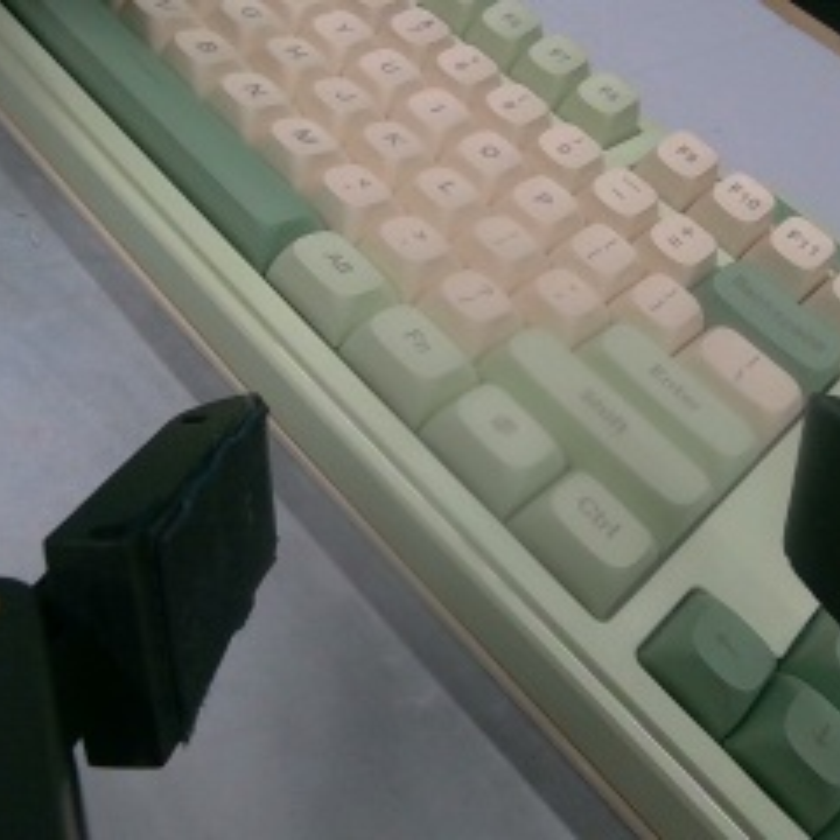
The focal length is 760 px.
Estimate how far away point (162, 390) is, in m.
0.155
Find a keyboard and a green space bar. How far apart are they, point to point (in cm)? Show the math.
Keyboard: at (530, 309), depth ≈ 16.1 cm
Green space bar: at (208, 159), depth ≈ 15.9 cm
Offset across the image ≈ 7.4 cm
Depth offset = 16.1 - 15.9 = 0.2 cm
Distance = √(offset across the image² + depth offset²) = √(7.4² + 0.2²) = 7.4 cm
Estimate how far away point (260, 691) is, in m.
0.126
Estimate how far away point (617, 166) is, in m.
0.204
